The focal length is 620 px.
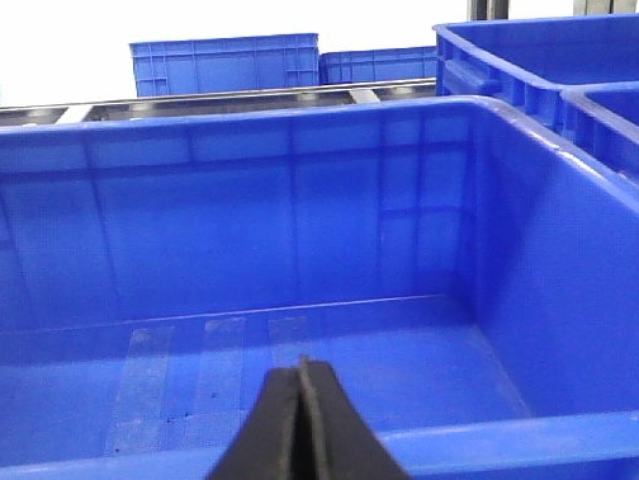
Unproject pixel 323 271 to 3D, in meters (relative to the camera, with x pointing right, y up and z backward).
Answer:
(0.003, -0.023, -0.464)

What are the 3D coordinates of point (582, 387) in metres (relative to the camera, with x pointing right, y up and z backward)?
(0.131, -0.073, -0.316)

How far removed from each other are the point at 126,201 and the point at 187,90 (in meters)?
0.888

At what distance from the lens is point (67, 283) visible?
446mm

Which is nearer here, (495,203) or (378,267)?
(495,203)

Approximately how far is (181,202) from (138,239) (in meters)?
0.042

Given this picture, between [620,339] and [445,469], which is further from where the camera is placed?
[620,339]

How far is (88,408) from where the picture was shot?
1.272ft

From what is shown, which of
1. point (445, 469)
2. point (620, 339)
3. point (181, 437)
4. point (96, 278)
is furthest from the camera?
point (96, 278)

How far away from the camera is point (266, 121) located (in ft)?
1.345

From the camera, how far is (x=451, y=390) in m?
0.392

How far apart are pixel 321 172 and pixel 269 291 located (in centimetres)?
10.1

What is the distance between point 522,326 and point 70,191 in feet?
0.998

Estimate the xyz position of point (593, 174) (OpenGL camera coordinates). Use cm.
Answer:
(13.0, 3.1, -30.1)

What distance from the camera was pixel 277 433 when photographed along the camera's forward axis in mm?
88

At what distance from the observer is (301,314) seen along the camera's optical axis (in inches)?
18.40

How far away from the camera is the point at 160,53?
1.235m

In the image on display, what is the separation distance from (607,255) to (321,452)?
0.246 metres

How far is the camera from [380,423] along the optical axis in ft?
1.216

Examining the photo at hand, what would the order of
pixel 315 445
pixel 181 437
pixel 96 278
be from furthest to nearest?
pixel 96 278, pixel 181 437, pixel 315 445

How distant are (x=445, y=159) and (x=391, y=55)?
1.167m

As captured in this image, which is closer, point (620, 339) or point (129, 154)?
point (620, 339)

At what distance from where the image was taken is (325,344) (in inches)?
17.14
